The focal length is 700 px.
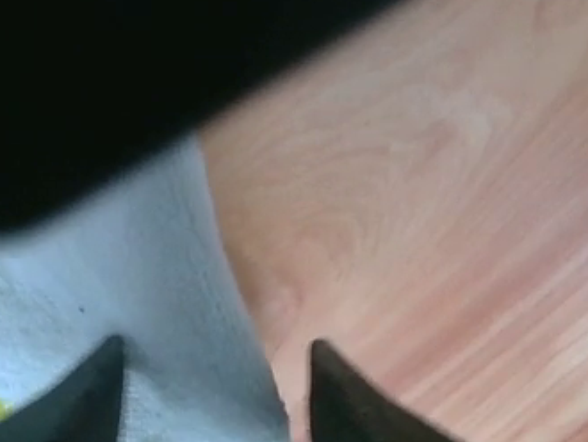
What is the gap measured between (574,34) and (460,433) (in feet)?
0.36

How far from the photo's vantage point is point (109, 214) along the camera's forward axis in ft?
0.42

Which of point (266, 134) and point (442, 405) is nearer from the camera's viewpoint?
point (266, 134)

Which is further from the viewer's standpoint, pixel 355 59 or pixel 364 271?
pixel 364 271

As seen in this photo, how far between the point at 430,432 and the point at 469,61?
87 mm

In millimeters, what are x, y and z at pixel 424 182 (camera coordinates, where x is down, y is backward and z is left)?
(-9, -164, -30)

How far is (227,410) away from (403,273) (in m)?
0.05

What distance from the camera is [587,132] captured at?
0.550 feet

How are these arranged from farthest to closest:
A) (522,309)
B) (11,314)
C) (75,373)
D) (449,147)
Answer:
(522,309)
(449,147)
(11,314)
(75,373)

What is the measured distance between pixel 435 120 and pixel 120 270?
7.6 centimetres

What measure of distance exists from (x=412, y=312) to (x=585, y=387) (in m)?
0.06

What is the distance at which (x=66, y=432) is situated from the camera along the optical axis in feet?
0.30

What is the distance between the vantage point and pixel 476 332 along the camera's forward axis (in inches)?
7.29

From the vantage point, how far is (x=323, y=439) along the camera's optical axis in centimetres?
12.8

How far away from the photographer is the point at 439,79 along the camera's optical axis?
0.15 m

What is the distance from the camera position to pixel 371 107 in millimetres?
154

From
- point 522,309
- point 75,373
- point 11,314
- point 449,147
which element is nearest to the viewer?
point 75,373

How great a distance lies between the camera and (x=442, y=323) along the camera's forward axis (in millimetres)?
182

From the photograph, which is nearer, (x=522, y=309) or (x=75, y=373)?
(x=75, y=373)

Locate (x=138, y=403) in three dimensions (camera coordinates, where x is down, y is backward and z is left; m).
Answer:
(0.043, -0.158, 0.037)

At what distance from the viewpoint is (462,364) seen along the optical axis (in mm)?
189

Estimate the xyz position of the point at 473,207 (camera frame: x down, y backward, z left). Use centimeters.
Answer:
(-0.3, -16.9, -4.2)

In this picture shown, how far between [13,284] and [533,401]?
144 millimetres
